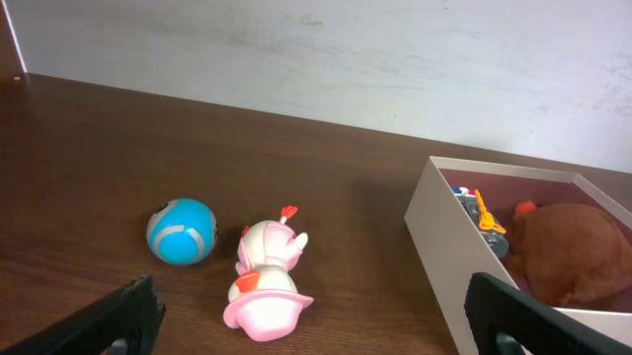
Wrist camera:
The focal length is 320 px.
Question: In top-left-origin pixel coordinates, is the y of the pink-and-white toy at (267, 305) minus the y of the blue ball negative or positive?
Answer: Positive

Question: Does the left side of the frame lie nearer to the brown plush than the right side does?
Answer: No

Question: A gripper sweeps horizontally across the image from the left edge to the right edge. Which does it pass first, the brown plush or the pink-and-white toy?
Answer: The pink-and-white toy

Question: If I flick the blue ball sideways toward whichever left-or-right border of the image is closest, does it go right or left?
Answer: Left

